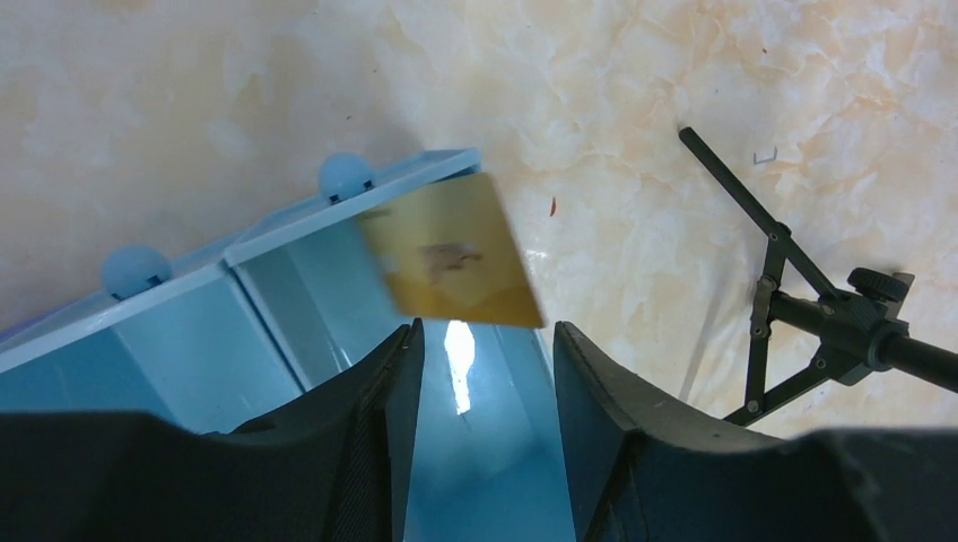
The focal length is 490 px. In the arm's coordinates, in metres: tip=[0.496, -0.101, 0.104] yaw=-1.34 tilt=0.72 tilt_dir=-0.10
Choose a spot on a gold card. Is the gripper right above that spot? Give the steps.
Gold card: pixel (437, 232)
Where the gripper would land: (475, 320)
Error right in the image ≈ -0.011 m
Error up in the image ≈ 0.029 m
Image right, in the arm's axes = (cos(yaw), sin(yaw)) = (cos(-1.34), sin(-1.34)) = (0.229, -0.973)
Image up, in the arm's axes = (-sin(yaw), cos(yaw)) = (0.973, 0.229)
Move = error right · image right + error up · image up = -0.011 · (0.229, -0.973) + 0.029 · (0.973, 0.229) = (0.026, 0.017) m
Goal = tip + move = (0.496, -0.101) + (0.026, 0.017) = (0.522, -0.084) m
Distance to move = √(0.026² + 0.017²) = 0.031 m
Lined up (within 0.02 m)? 0.031 ≥ 0.02, so no
